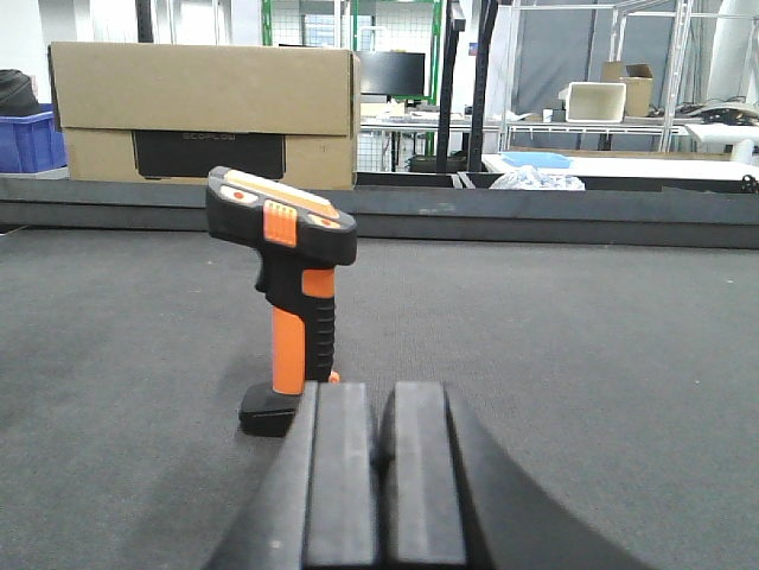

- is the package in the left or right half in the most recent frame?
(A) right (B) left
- (B) left
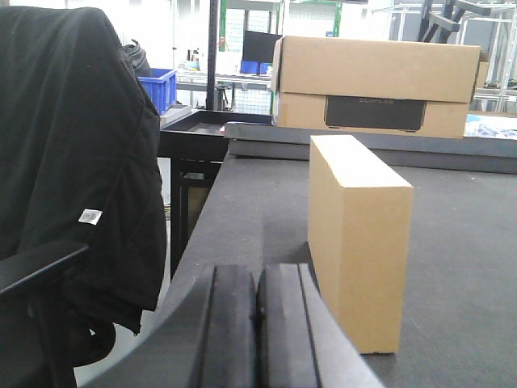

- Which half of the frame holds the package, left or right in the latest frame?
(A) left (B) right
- (B) right
